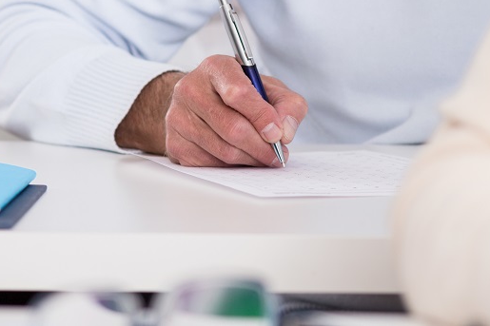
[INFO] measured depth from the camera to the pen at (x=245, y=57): 123.3 centimeters
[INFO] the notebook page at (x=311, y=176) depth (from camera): 115.6 centimeters
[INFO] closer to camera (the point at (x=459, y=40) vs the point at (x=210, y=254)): the point at (x=210, y=254)
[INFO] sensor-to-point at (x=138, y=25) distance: 149.3 centimeters
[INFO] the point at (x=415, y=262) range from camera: 81.8 centimeters
